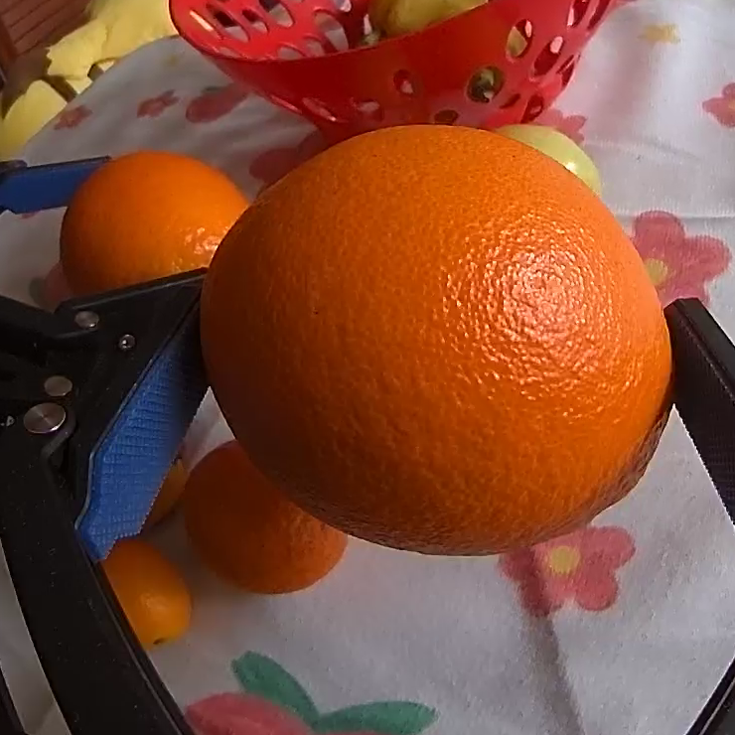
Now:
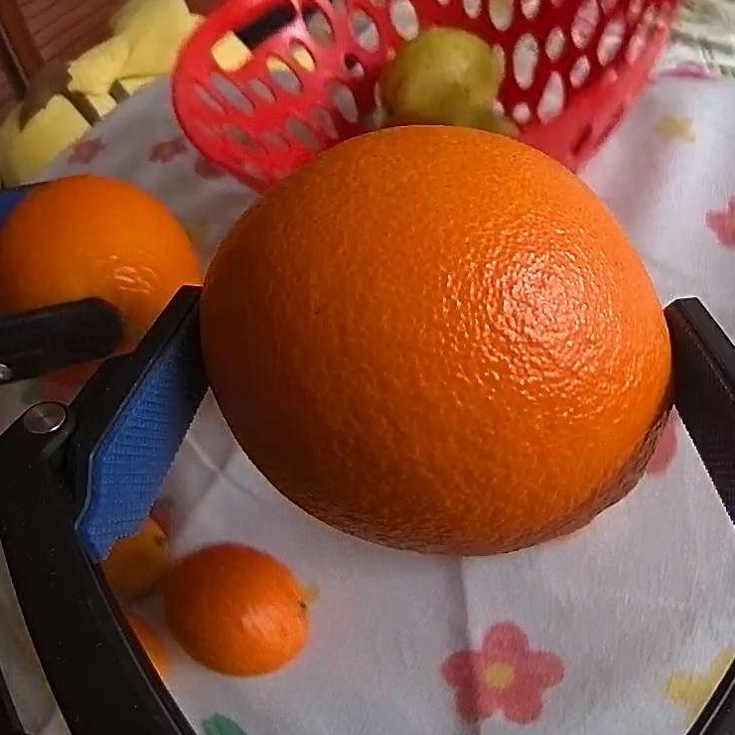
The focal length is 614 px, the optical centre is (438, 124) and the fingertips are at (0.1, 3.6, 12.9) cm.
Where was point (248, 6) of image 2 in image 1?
out of view
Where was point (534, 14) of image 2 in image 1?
out of view
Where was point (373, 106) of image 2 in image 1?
[364, 33]
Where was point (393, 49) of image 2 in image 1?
out of view
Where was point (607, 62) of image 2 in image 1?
out of view
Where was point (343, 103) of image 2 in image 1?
[333, 36]
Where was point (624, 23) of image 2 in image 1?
out of view
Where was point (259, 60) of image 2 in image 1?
out of view
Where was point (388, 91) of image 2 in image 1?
[379, 15]
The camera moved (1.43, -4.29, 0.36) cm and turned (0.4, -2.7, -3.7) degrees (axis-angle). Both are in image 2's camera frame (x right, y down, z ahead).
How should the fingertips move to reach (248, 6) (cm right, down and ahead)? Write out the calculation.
Same point in image 1: out of view, so can't triangulate
Estimated depth ≈ 34.1 cm
Right of the camera ≈ -11.0 cm
Down from the camera ≈ -6.9 cm
Offset = (right, down, depth) - fingertips = (-11.0, -6.9, 34.1) - (0.1, 3.6, 12.9) = (-11.1, -10.5, 21.2) cm
Between the fingers? no
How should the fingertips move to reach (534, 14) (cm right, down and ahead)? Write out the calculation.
Same point in image 1: out of view, so can't triangulate
Estimated depth ≈ 35.7 cm
Right of the camera ≈ 5.7 cm
Down from the camera ≈ -6.5 cm
Offset = (right, down, depth) - fingertips = (5.7, -6.5, 35.7) - (0.1, 3.6, 12.9) = (5.6, -10.1, 22.8) cm
Between the fingers? no
